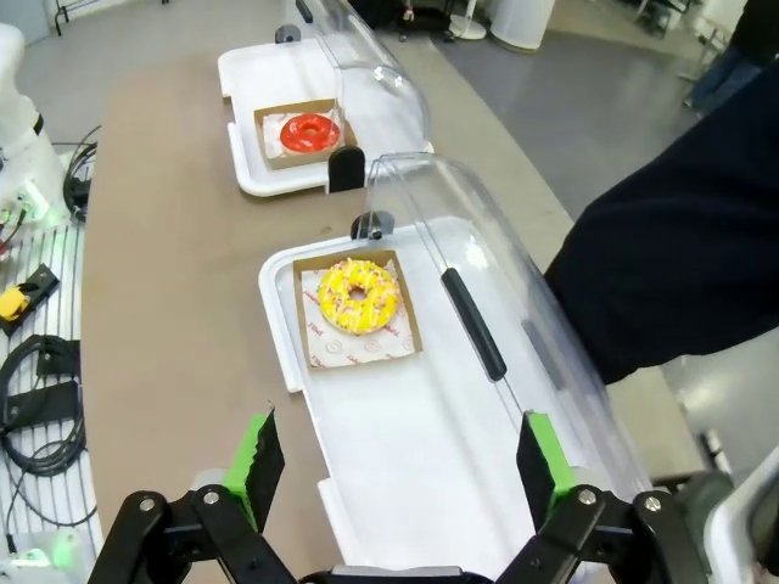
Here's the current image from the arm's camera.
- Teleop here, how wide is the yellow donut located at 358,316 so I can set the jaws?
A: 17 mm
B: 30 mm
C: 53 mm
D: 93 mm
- D
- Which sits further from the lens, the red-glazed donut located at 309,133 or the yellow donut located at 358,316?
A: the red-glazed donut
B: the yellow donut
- A
